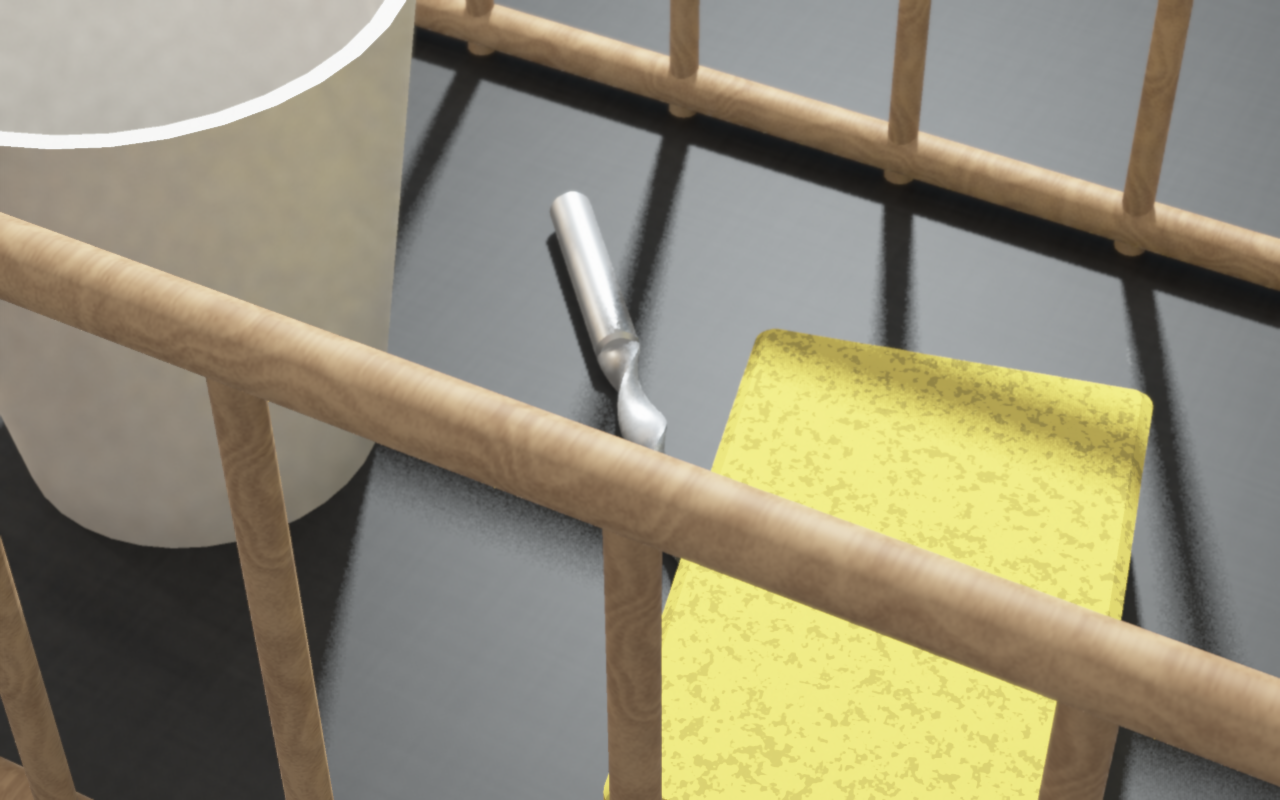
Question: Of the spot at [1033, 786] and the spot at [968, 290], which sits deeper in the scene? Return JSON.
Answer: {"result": "spot at [968, 290]"}

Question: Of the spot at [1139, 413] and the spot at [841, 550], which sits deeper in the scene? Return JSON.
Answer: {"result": "spot at [1139, 413]"}

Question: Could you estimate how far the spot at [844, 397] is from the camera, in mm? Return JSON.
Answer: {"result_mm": 372}

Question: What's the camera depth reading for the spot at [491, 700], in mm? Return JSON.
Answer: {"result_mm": 366}

